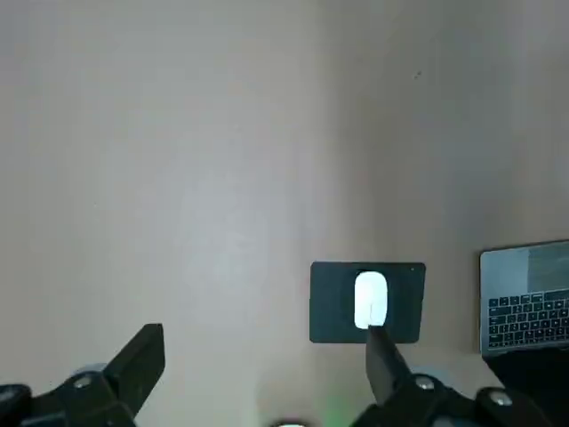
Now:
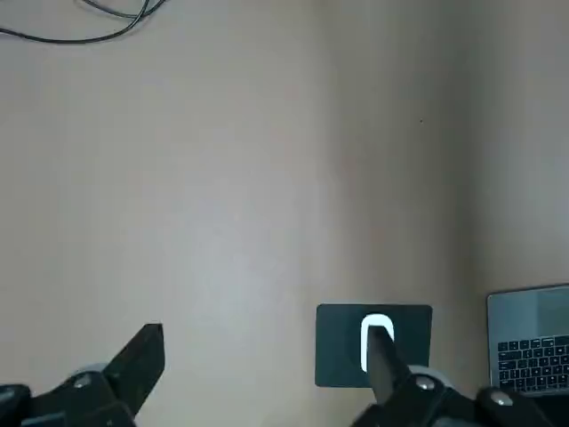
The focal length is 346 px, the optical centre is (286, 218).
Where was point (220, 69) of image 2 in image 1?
[209, 17]
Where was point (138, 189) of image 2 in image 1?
[127, 146]
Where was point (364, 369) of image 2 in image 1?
[358, 326]
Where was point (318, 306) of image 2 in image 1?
[312, 264]
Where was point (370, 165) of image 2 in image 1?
[365, 120]
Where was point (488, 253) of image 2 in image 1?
[483, 210]
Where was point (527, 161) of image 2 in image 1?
[527, 115]
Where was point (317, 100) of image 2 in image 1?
[311, 51]
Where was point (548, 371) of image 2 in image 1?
[536, 325]
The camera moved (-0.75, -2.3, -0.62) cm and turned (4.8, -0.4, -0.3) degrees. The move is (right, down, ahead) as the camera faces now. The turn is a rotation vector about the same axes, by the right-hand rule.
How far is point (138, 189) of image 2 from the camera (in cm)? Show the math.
Match in image 1: (127, 146)
Lens distortion: small
With the camera's turn undone = (127, 146) rotated by (-4.8, 0.4, 0.3) degrees = (132, 175)
Disparity in y = 175 - 189 = -14 px
Pixels from centre = 175 - 218 = -43 px
Depth = (focal length * move down - pixels from centre * move ahead) / disparity = (346 * (-2.3) - (-43) * (-0.62)) / (-14) = (-795.8 - 26.66) / (-14) = -822.46 / (-14) = 58.7 cm
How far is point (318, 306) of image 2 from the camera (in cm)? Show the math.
Match in image 1: (312, 264)
Lens distortion: small
With the camera's turn undone = (312, 264) rotated by (-4.8, 0.4, 0.3) degrees = (315, 294)
Disparity in y = 294 - 306 = -12 px
Pixels from centre = 294 - 218 = 76 px
Depth = (focal length * move down - pixels from centre * move ahead) / disparity = (346 * (-2.3) - 76 * (-0.62)) / (-12) = (-795.8 - (-47.12)) / (-12) = -748.68 / (-12) = 62.4 cm
